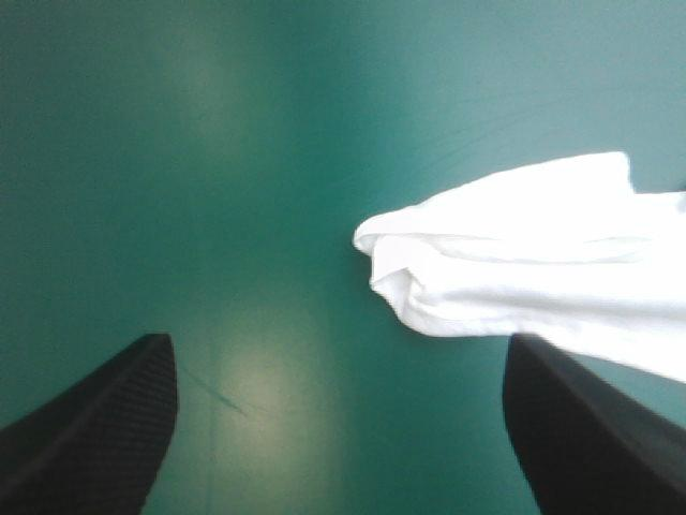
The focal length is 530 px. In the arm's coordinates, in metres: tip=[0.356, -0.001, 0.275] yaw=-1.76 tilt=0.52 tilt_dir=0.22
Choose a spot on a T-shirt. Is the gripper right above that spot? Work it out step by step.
T-shirt: pixel (536, 269)
Where the gripper would land: (416, 321)
Gap right in the picture ~ 0.065 m
Gap up in the picture ~ 0.026 m
Picture right, in the arm's axes = (cos(yaw), sin(yaw)) = (cos(-1.76), sin(-1.76)) = (-0.188, -0.982)
Picture up, in the arm's axes = (-sin(yaw), cos(yaw)) = (0.982, -0.188)
Move = gap right * picture right + gap up * picture up = 0.065 * (-0.188, -0.982) + 0.026 * (0.982, -0.188) = (0.013, -0.069) m
Target = tip + move = (0.356, -0.001) + (0.013, -0.069) = (0.369, -0.070) m
Length of the move = sqrt(0.013**2 + (-0.069)**2) = 0.070 m
Lined up (within 0.02 m)? 0.070 >= 0.02, so no
